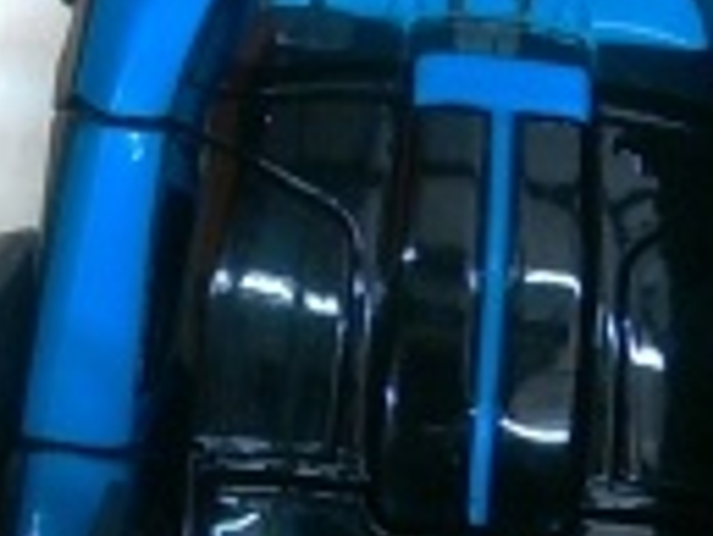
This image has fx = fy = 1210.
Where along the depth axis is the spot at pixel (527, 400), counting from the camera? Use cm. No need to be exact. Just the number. 8
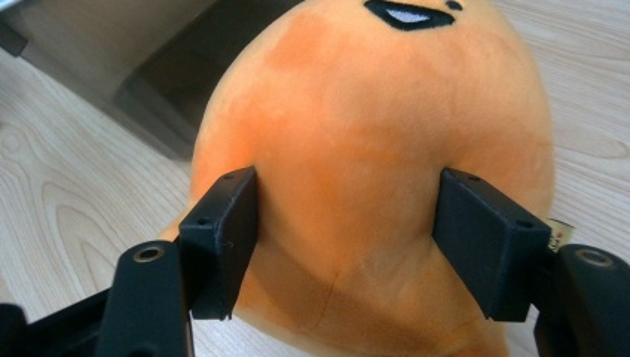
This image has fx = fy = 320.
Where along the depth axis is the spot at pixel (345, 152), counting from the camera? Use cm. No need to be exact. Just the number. 9
